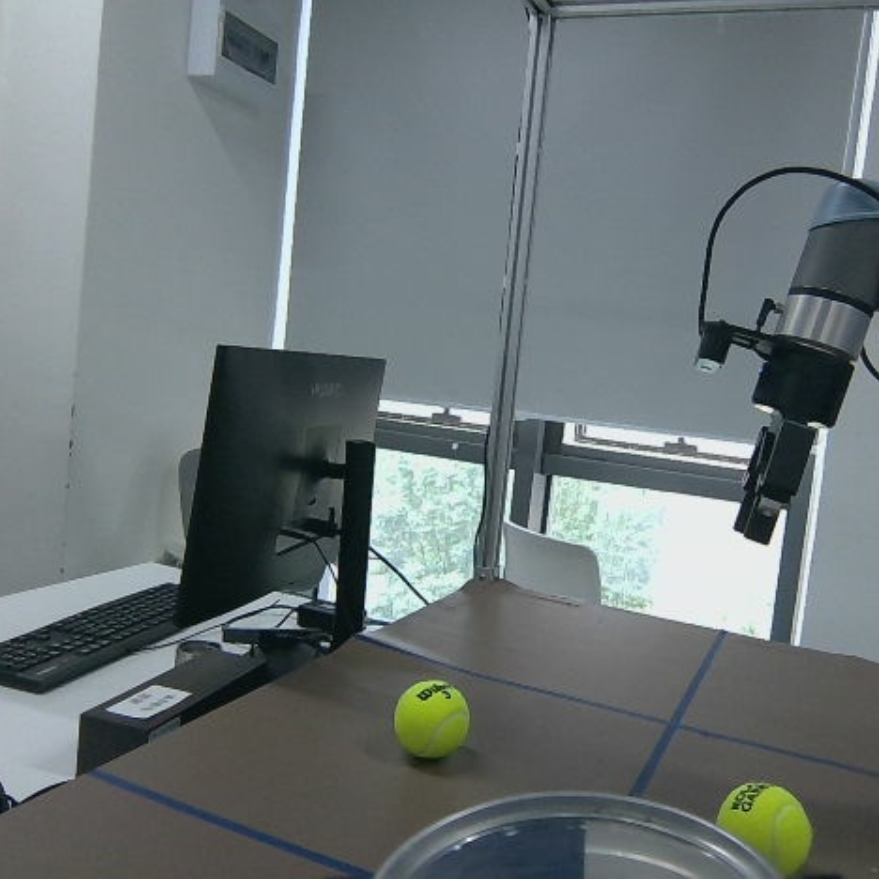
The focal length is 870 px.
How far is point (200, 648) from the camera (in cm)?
112.7
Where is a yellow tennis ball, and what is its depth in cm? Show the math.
Position in the image: (432, 709)
Edges: (431, 680), (431, 757)
Span in pixels = 757 − 680 = 77 px
True span ≈ 6.5 cm
Depth = focal length × true span / span in pixels = 870 × 6.5 / 77 = 73.4 cm
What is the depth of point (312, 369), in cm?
112.5
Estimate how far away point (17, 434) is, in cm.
208.2
